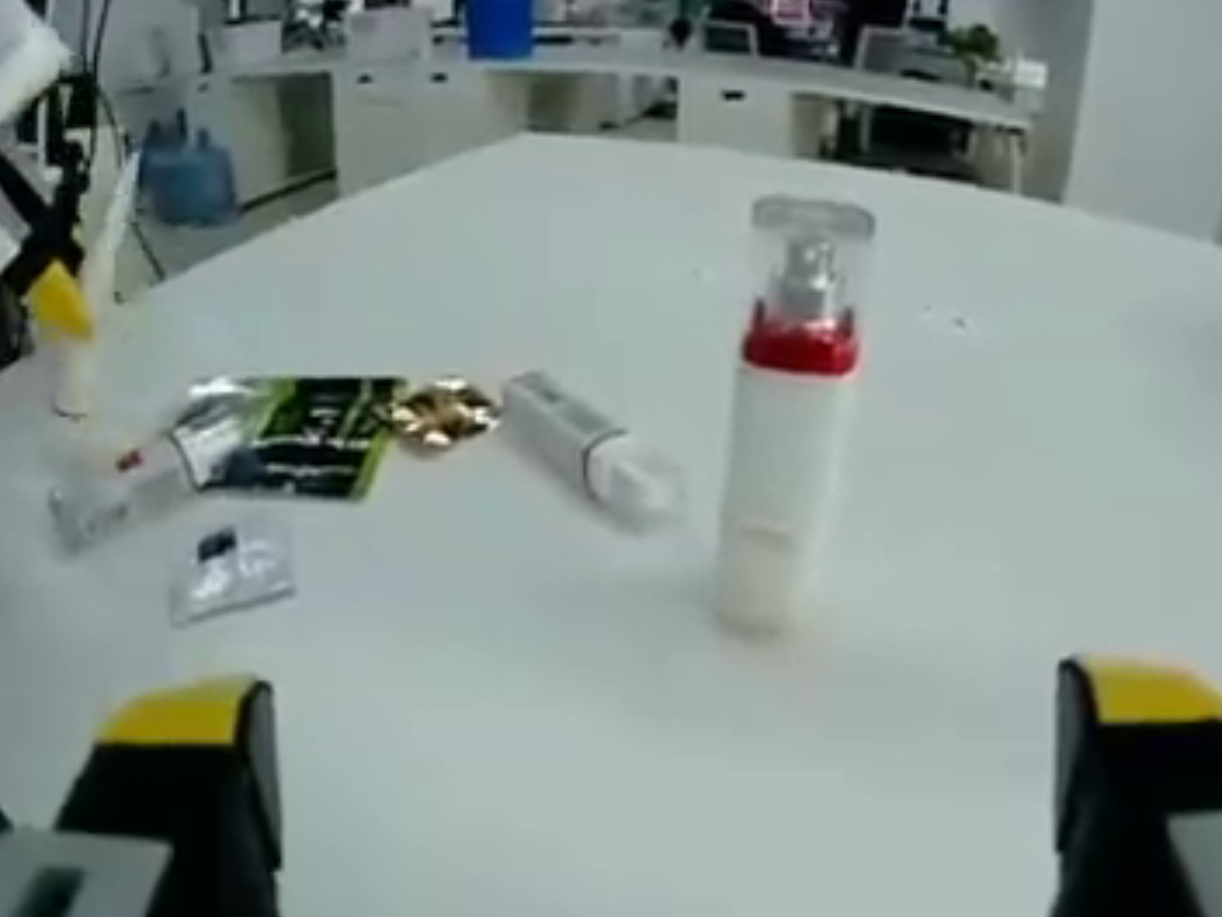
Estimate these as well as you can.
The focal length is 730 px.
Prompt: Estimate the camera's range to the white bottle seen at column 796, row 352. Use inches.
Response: 9.0 inches

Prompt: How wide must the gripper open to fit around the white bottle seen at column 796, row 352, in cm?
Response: 4.0 centimetres

